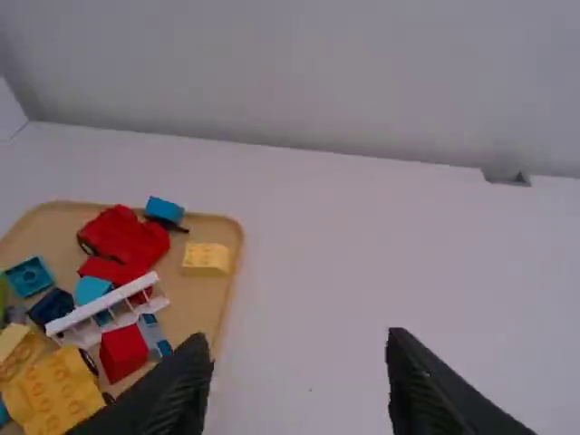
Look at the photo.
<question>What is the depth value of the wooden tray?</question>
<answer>38.5 centimeters</answer>
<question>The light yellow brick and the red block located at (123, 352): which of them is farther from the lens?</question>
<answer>the light yellow brick</answer>
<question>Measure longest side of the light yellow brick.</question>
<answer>4.9 centimeters</answer>
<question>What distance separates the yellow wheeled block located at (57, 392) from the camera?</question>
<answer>27.6 centimeters</answer>
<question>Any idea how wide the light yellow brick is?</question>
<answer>3.4 centimeters</answer>
